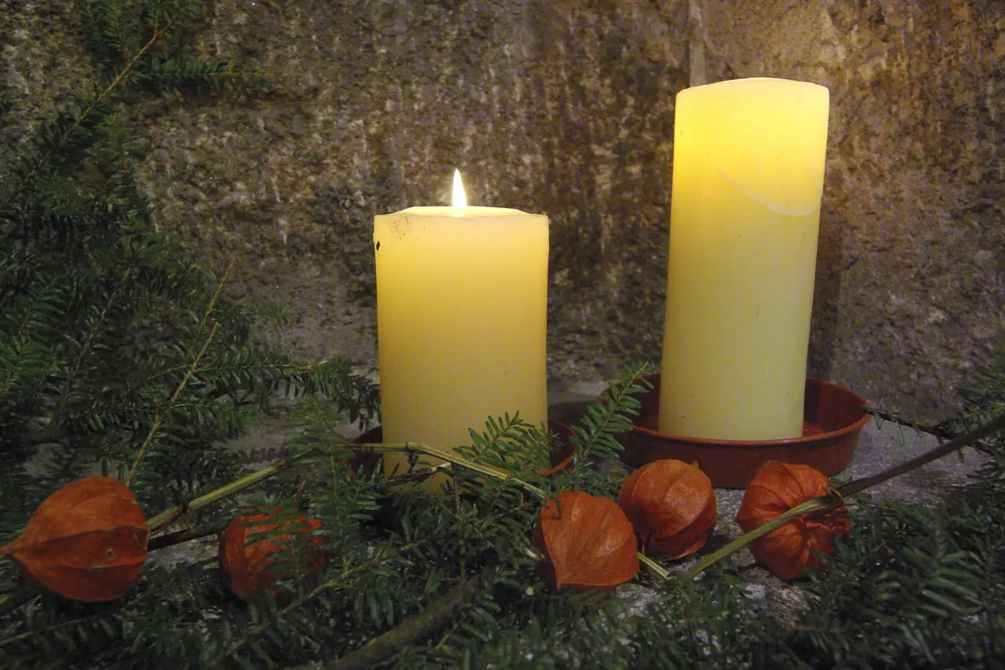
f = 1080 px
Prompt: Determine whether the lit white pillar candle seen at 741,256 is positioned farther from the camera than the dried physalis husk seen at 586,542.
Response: yes

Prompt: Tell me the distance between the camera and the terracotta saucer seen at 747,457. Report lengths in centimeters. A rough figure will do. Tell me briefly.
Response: About 55 cm from the camera.

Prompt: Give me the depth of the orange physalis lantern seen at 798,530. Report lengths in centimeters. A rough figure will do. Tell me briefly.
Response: 46 cm.

